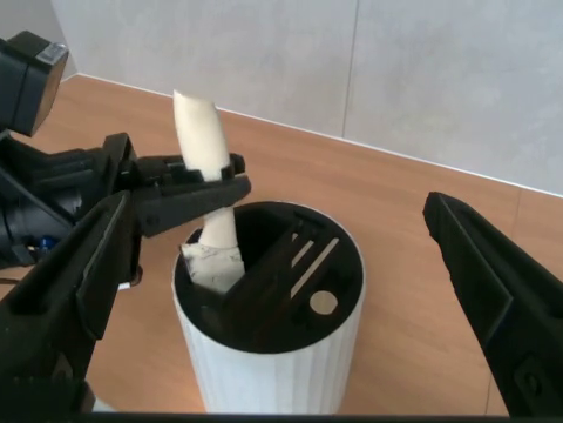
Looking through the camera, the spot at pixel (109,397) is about 15.6 in away.
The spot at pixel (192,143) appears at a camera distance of 10.1 in.
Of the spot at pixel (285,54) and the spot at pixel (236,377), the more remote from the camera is the spot at pixel (285,54).
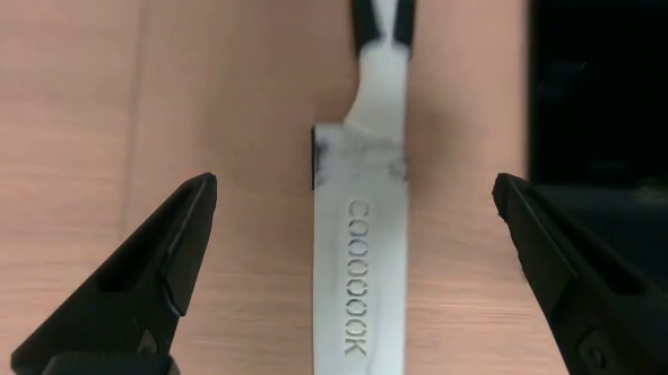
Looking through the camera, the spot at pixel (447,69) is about 7.1 in away.
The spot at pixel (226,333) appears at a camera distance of 6.9 in.
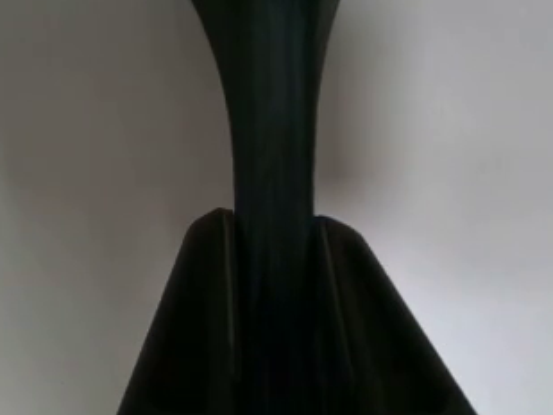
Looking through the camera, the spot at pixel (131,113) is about 6.2 in away.
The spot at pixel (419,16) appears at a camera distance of 6.3 in.
